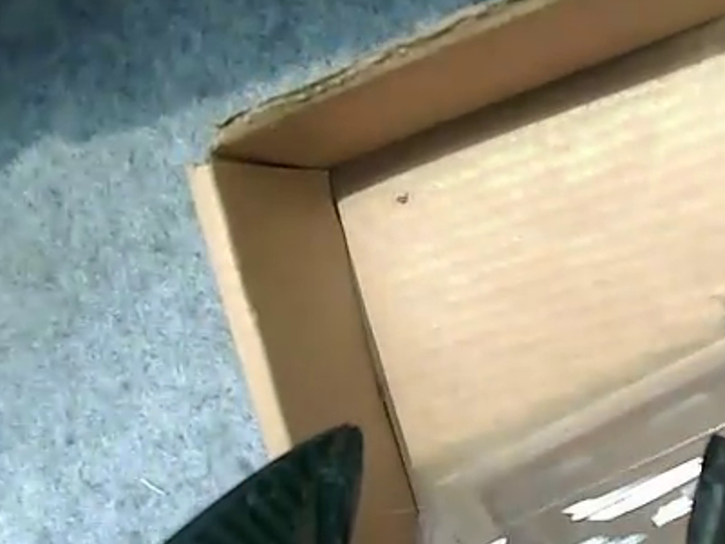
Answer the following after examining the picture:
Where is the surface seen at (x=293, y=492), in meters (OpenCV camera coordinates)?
(-0.009, 0.029, 0.108)

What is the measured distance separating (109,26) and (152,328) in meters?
0.07

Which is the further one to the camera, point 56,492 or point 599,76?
point 56,492

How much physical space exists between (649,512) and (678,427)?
0.02 m

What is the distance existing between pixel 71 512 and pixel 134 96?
0.11 meters

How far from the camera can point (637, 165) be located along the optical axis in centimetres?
15.5

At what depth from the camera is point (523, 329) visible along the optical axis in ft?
0.55

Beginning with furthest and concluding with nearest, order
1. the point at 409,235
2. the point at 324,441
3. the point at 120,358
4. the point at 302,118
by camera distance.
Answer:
the point at 120,358 → the point at 409,235 → the point at 302,118 → the point at 324,441

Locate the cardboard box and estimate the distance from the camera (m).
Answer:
[288, 318], 0.159 m

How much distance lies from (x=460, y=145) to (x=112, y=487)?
129mm

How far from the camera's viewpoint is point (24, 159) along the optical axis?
22.3cm

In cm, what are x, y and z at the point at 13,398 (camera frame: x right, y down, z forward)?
(-9.5, 3.5, 23.2)

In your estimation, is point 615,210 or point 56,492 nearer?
point 615,210

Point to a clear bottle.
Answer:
(684, 463)

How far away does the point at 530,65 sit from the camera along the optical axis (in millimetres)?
149

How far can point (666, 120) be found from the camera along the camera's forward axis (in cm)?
15.3

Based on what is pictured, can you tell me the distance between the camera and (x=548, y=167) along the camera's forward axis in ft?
0.53

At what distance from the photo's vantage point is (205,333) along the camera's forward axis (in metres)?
0.20

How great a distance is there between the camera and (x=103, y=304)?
21.6 cm
